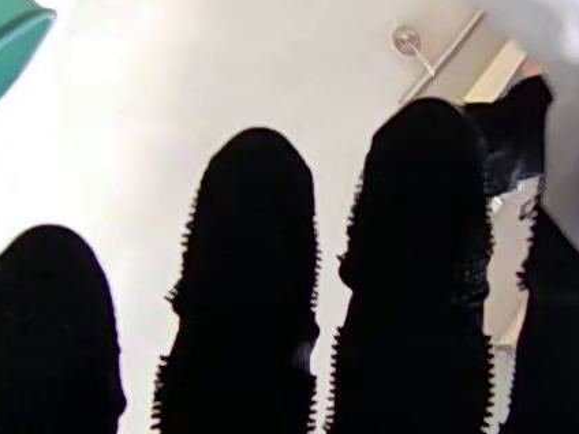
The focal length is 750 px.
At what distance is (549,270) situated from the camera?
0.110 metres

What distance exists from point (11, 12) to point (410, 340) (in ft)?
0.690

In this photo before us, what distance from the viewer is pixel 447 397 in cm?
9.9

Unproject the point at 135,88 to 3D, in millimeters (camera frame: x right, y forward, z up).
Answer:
(-126, 661, 108)

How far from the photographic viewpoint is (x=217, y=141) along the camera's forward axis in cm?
67.8

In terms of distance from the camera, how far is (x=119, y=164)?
0.648 meters

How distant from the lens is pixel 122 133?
25.69 inches

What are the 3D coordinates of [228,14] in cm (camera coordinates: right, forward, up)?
(-5.1, 69.7, 18.1)

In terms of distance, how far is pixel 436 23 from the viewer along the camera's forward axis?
2.537 ft

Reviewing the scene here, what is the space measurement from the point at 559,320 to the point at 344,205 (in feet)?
1.980

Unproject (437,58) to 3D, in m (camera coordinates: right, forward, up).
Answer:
(0.154, 0.767, 0.163)

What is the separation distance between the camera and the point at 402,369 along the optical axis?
0.332 ft

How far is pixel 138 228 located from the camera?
0.645 metres

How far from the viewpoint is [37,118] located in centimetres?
63.3
